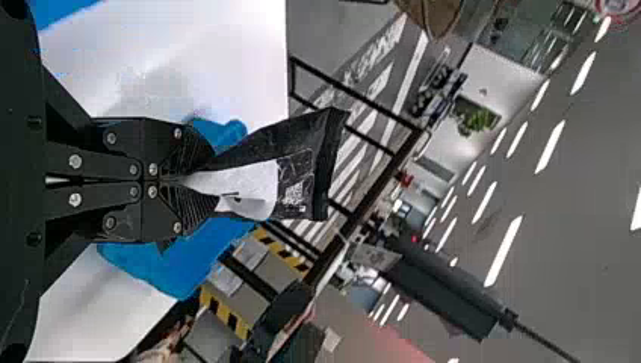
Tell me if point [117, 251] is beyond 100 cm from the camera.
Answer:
No
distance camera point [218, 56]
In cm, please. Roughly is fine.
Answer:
45 cm
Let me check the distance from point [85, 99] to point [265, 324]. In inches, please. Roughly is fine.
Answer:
12 in
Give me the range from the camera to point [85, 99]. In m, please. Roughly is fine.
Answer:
0.32 m
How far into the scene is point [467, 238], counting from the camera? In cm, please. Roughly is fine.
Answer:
692 cm
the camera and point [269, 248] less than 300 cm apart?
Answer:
Yes
